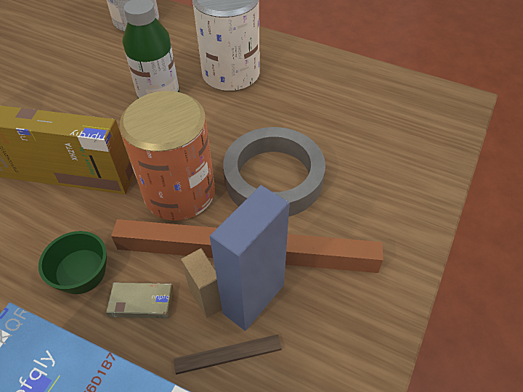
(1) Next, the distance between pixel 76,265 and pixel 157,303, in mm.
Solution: 90
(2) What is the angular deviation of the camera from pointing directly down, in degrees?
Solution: 37
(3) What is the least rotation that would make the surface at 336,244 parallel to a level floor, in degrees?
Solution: 0
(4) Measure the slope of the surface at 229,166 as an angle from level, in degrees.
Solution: 0
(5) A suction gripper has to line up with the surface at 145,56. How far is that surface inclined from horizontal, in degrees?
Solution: 90
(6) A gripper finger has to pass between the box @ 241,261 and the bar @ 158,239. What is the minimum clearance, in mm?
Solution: 8
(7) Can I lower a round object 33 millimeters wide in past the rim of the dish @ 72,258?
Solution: yes
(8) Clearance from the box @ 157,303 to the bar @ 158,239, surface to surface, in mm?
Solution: 35
